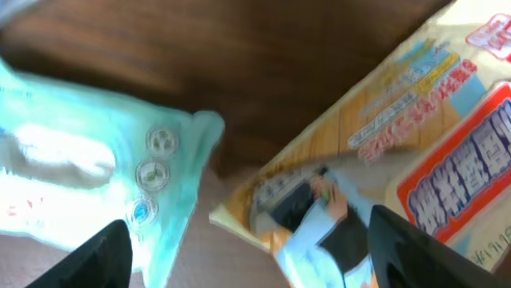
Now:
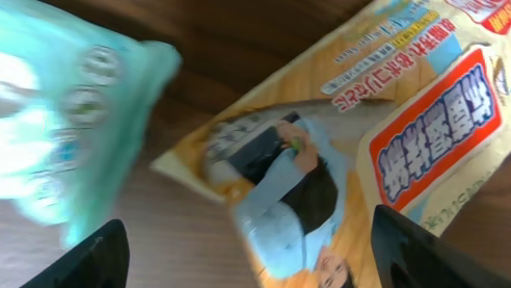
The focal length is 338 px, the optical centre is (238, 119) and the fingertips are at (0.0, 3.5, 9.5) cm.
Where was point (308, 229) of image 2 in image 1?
[346, 269]
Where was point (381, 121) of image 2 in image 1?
[407, 166]
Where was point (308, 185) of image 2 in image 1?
[341, 230]
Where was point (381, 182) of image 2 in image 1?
[415, 221]
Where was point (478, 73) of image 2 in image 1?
[508, 107]
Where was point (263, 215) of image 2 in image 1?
[302, 259]
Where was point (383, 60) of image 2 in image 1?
[405, 108]
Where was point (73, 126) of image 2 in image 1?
[143, 191]
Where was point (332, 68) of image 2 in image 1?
[358, 120]
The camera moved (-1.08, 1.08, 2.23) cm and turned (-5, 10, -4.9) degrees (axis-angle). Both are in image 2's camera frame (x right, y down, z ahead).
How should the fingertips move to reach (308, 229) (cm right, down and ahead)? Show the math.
Same point in image 1: (346, 269)
Lens distortion: small
With the camera's turn undone = (346, 269) rotated by (5, -10, 4.9) degrees = (270, 236)
Disparity in x = 270 − 308 = -38 px
Pixels from centre = 270 − 238 = 32 px
Depth = (focal length × move right − pixels from centre × move ahead) ÷ disparity = (338 × (-1.08) − 32 × 2.23) ÷ (-38) = (-365.04 − 71.36) ÷ (-38) = -436.4 ÷ (-38) = 11.5 cm
Right of the camera = (x − centre x) × depth ÷ focal length = (308 − 238) × 11.5 ÷ 338 = 2.4 cm
Down from the camera = (y − centre y) × depth ÷ focal length = (229 − 119) × 11.5 ÷ 338 = 3.7 cm
From the fingertips = (right, down, depth) − fingertips = (2.4, 3.7, 11.5) − (0.0, 3.5, 9.5) = (2.4, 0.2, 2.0) cm
Between the fingers? no
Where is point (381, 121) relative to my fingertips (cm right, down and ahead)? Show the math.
Same point in image 1: (407, 166)
Lens distortion: small
With the camera's turn undone = (407, 166) rotated by (5, -10, 4.9) degrees = (334, 145)
Disparity in x = 334 − 381 = -47 px
Pixels from centre = 334 − 238 = 96 px
Depth = (focal length × move right − pixels from centre × move ahead) ÷ disparity = (338 × (-1.08) − 96 × 2.23) ÷ (-47) = (-365.04 − 214.08) ÷ (-47) = -579.12 ÷ (-47) = 12.3 cm
Right of the camera = (x − centre x) × depth ÷ focal length = (381 − 238) × 12.3 ÷ 338 = 5.2 cm
Down from the camera = (y − centre y) × depth ÷ focal length = (121 − 119) × 12.3 ÷ 338 = 0.1 cm
From the fingertips = (right, down, depth) − fingertips = (5.2, 0.1, 12.3) − (0.0, 3.5, 9.5) = (5.2, -3.4, 2.8) cm
Between the fingers? no
